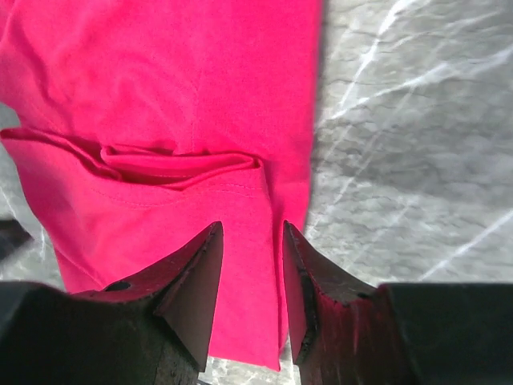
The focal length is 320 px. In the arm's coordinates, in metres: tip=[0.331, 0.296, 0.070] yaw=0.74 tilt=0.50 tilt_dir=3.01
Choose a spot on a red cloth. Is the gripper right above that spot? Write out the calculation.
Red cloth: at (164, 110)
Spot straight below the gripper: (278, 190)
Gap right in the picture ≈ -0.065 m
Gap up in the picture ≈ 0.043 m
Picture right, in the arm's axes = (cos(yaw), sin(yaw)) = (cos(0.74), sin(0.74)) = (0.738, 0.674)
Picture up, in the arm's axes = (-sin(yaw), cos(yaw)) = (-0.674, 0.738)
Move = gap right × picture right + gap up × picture up = -0.065 × (0.738, 0.674) + 0.043 × (-0.674, 0.738) = (-0.077, -0.012) m
New position = tip + move = (0.331, 0.296) + (-0.077, -0.012) = (0.254, 0.284) m
Length of the move = √((-0.077)² + (-0.012)²) = 0.078 m
Lined up (within 0.02 m)? 0.078 ≥ 0.02, so no
